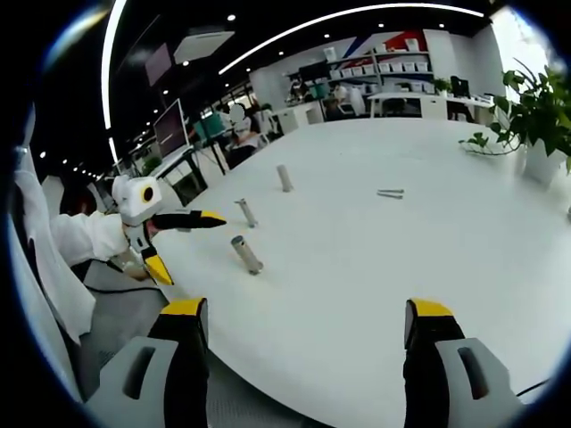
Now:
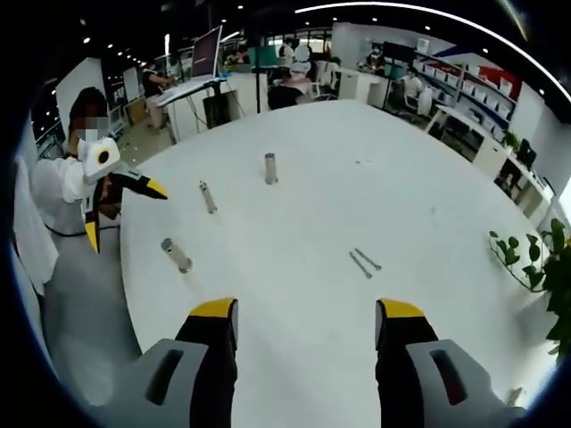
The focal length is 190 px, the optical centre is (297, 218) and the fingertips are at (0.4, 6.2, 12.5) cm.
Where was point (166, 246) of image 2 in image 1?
[237, 241]
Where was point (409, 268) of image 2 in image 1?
[421, 183]
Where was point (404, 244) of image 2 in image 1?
[408, 174]
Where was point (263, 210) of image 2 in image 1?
[297, 205]
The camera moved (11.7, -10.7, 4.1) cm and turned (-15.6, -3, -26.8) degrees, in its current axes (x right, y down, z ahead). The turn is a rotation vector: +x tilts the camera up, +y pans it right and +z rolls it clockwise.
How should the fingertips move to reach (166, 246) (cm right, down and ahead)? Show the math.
Match in image 1: (237, 241)
Lens distortion: too large to triangulate
Estimated depth ≈ 20.6 cm
Right of the camera ≈ -17.4 cm
Down from the camera ≈ 3.8 cm
From the fingertips = (right, down, depth) - fingertips = (-17.4, 3.8, 20.6) - (0.4, 6.2, 12.5) = (-17.8, -2.4, 8.1) cm
Is that point where the fingertips would close? no
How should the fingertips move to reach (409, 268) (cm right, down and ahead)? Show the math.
Match in image 1: (421, 183)
Lens distortion: large, but it mostly cancels out here
Corrected for the turn = (421, 183) rotated by (15.6, 3, 26.8) degrees = (457, 195)
Shift in y = 195 - 268 = -73 px
Pixels from centre = 195 - 218 = -23 px
Depth = (focal length · move down - pixels from centre · move ahead) / shift = (190 · (-10.7) - (-23) · 4.1) / (-73) = (-2033 - (-94.3)) / (-73) = -1938.7 / (-73) = 26.6 cm
Right of the camera ≈ 18.5 cm
Down from the camera ≈ 8.4 cm
From the fingertips = (right, down, depth) - fingertips = (18.5, 8.4, 26.6) - (0.4, 6.2, 12.5) = (18.1, 2.2, 14.1) cm
Is that point where the fingertips would close? no
